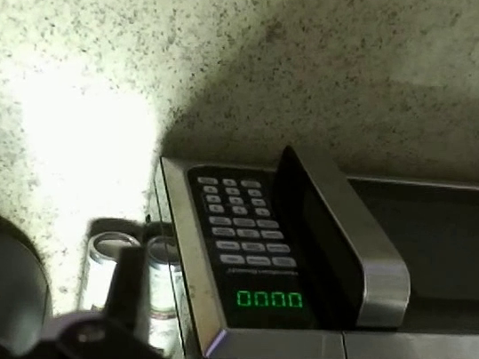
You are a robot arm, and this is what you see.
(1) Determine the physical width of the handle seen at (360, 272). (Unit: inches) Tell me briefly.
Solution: The span of the handle seen at (360, 272) from edge to edge is 2.2 inches.
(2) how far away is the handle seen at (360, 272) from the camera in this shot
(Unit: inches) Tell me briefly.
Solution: Looking through the camera, the handle seen at (360, 272) is about 16.2 inches away.
